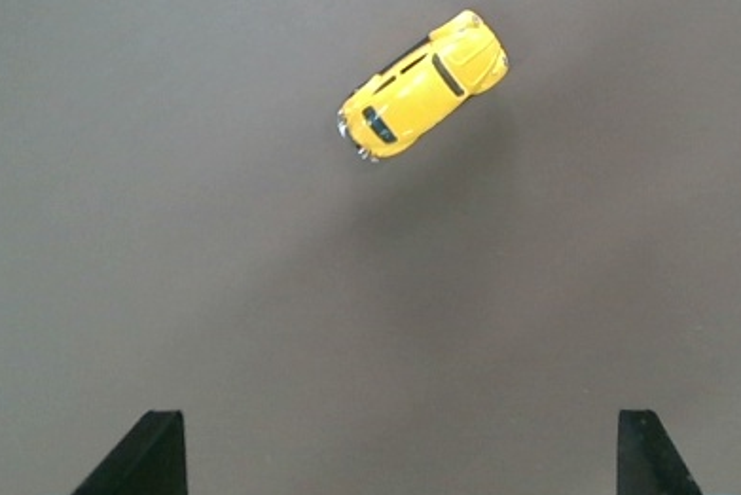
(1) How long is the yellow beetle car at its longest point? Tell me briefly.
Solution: Probably 10.8 cm.
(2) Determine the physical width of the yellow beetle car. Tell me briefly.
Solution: Something like 4.5 cm.
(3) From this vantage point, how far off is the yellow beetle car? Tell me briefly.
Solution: Depth: 43.4 cm.
